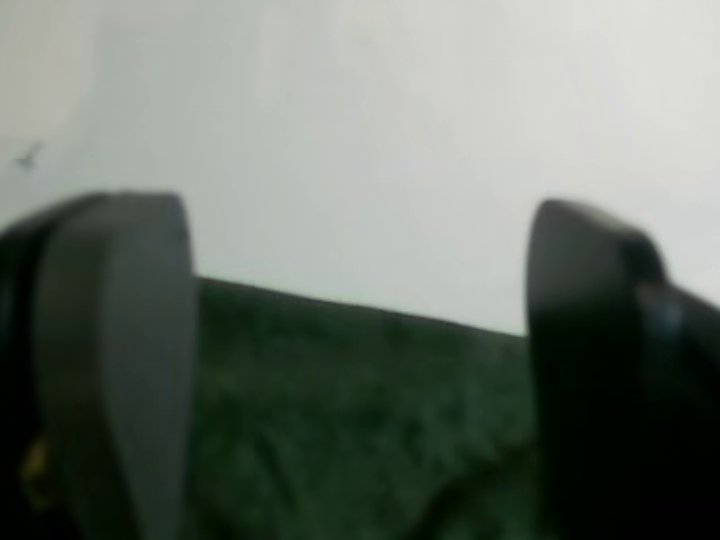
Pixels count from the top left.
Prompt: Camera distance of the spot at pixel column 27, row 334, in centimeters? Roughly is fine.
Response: Approximately 8 centimeters

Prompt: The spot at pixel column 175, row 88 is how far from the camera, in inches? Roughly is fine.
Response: Approximately 8 inches

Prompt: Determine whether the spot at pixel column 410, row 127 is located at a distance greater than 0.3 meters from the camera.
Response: No

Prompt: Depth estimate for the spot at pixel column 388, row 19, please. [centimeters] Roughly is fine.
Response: Approximately 21 centimeters

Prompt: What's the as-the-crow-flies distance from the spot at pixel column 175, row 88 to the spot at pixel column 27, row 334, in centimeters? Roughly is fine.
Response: Approximately 14 centimeters

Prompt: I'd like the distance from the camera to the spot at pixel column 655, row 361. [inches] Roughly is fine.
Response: Approximately 3 inches

